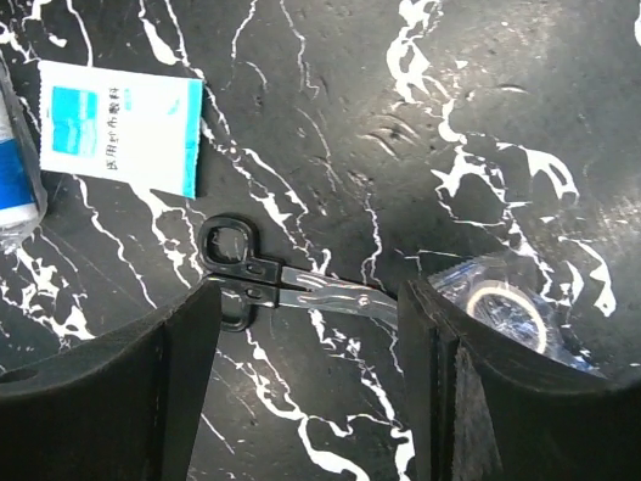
The estimated depth of the scissors located at (248,274) from the camera is 24.4 cm.
The spot at pixel (166,158) lies at roughly 24.8 cm from the camera.
The spot at pixel (633,79) lies at roughly 18.0 cm from the camera.
The spot at pixel (240,363) sits 26.4 cm from the camera.
The depth at the spot at pixel (464,280) is 21.0 cm.
